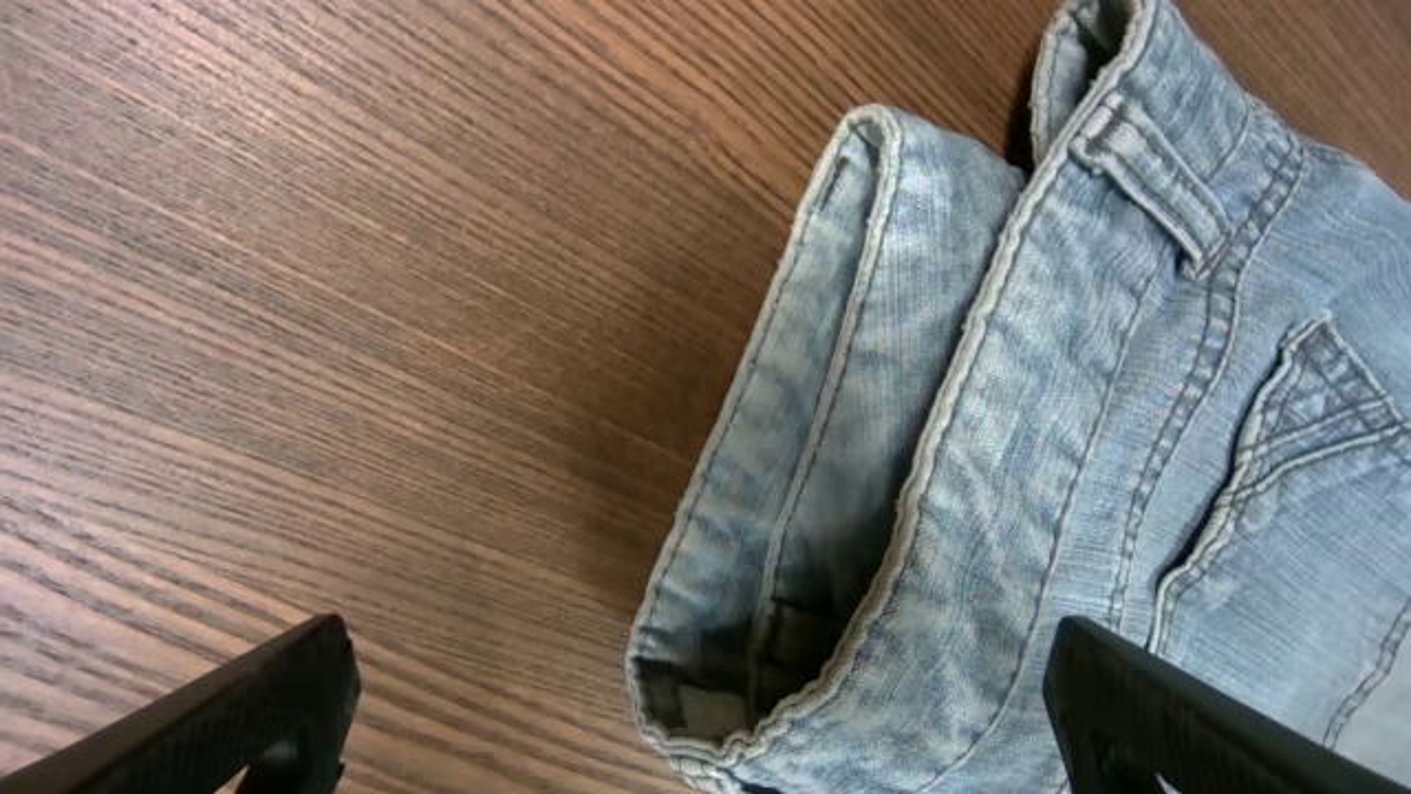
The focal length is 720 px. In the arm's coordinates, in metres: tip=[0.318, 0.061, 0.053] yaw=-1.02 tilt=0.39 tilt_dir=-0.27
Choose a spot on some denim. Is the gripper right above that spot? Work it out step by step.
Denim: at (1061, 422)
Where the gripper would land: (614, 492)
Error right in the image ≈ 0.082 m
Error up in the image ≈ 0.020 m
Image right, in the arm's axes = (cos(yaw), sin(yaw)) = (cos(-1.02), sin(-1.02)) = (0.523, -0.852)
Image up, in the arm's axes = (-sin(yaw), cos(yaw)) = (0.852, 0.523)
Move = error right × image right + error up × image up = 0.082 × (0.523, -0.852) + 0.020 × (0.852, 0.523) = (0.060, -0.059) m
Target = tip + move = (0.318, 0.061) + (0.060, -0.059) = (0.378, 0.002) m
Length of the move = √(0.060² + (-0.059)²) = 0.084 m
Lined up (within 0.02 m)? 0.084 ≥ 0.02, so no
